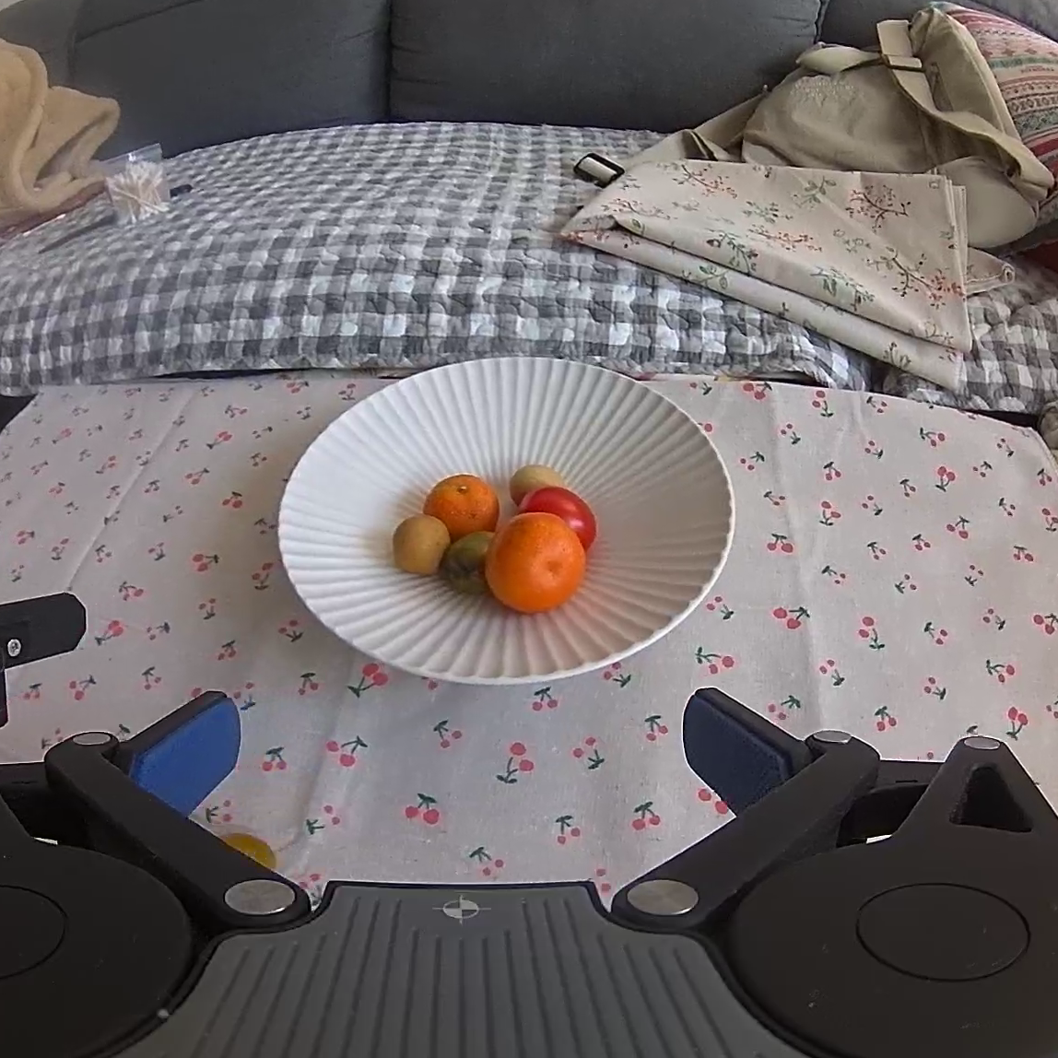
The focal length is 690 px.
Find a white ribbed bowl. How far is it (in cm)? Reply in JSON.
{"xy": [370, 466], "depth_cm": 36.3}
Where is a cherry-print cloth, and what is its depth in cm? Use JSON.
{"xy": [877, 586], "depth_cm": 30.3}
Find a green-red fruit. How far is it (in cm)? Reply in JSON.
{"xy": [467, 560], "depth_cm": 30.6}
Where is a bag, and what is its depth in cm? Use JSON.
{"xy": [887, 107], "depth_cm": 49.3}
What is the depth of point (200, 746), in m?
0.103
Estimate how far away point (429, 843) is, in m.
0.246
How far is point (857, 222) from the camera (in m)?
0.451
